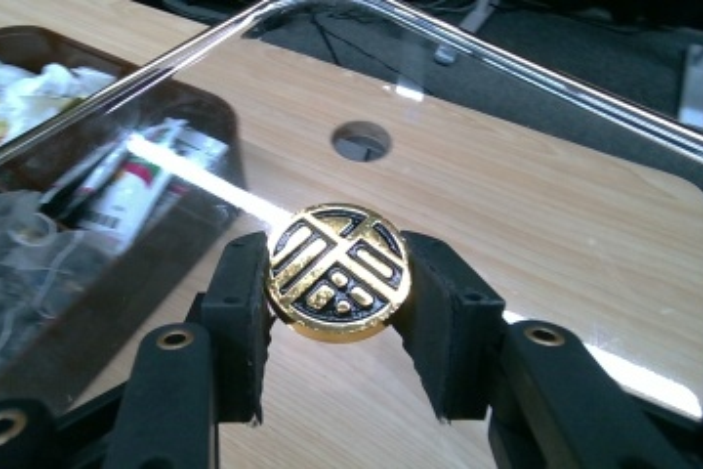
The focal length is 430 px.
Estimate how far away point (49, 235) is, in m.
0.232
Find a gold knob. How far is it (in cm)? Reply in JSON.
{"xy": [338, 280], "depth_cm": 8.8}
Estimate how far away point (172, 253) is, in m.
0.251
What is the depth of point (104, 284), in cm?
20.9
